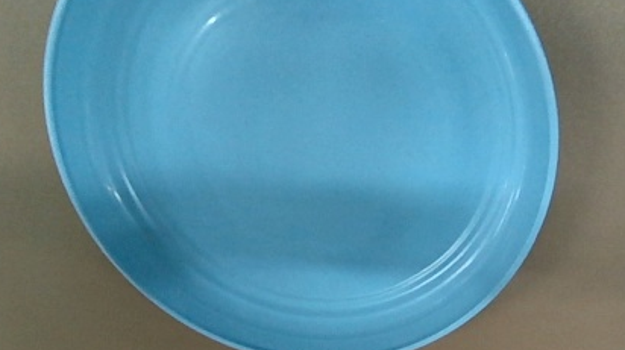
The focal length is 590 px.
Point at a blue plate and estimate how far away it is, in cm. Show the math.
Pixel: (304, 126)
Endpoints: (46, 112), (555, 112)
Size in pixels = 555 - 46 = 509 px
True size: about 19.2 cm
Depth = focal length * true size / size in pixels = 590 * 19.2 / 509 = 22.3 cm
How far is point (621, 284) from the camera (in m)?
0.259
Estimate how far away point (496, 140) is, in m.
0.228
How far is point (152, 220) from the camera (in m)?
0.259
